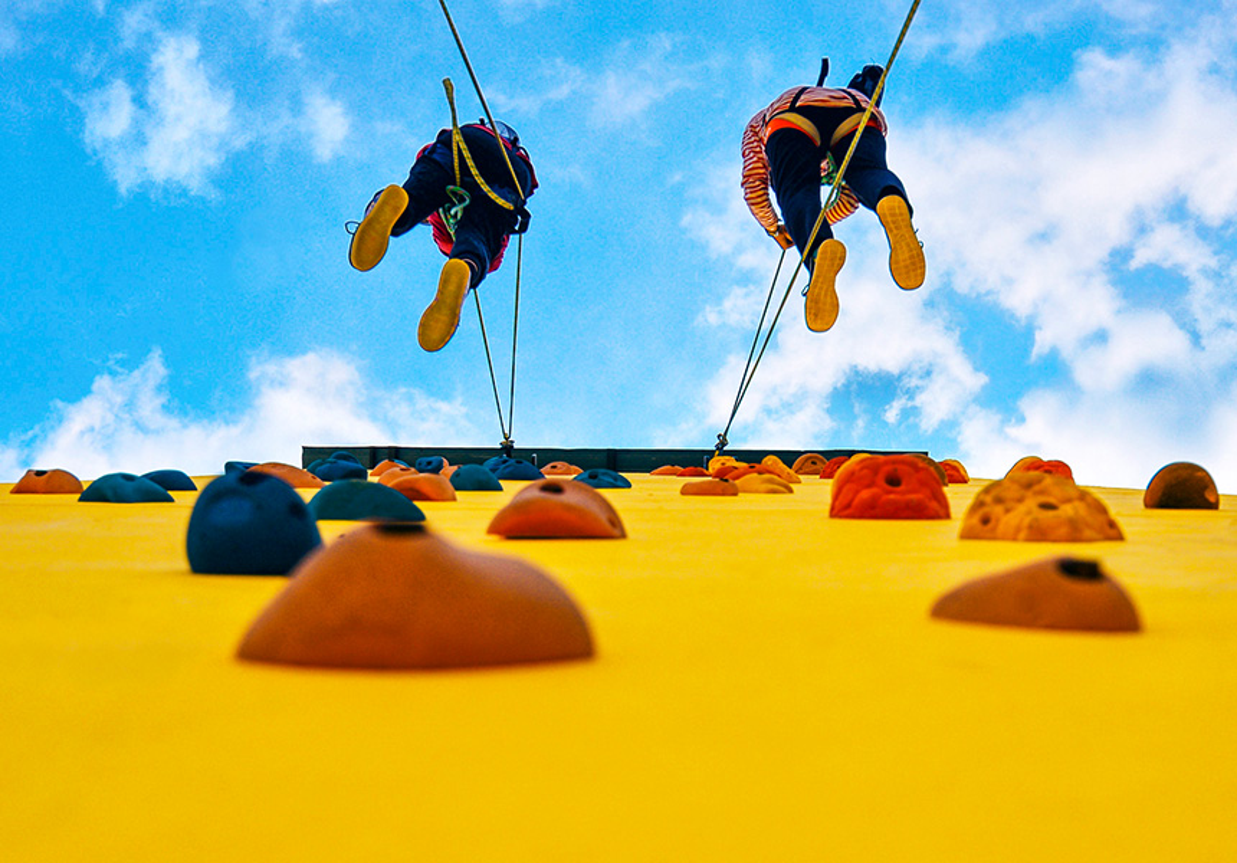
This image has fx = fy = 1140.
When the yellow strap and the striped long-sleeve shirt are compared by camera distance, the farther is the striped long-sleeve shirt.
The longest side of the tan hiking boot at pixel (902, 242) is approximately 0.24 meters.
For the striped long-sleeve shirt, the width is 0.49 meters.
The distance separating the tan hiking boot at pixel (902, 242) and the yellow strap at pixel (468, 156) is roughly 1.18 meters.
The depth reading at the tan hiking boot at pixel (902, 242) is 2.79 meters.
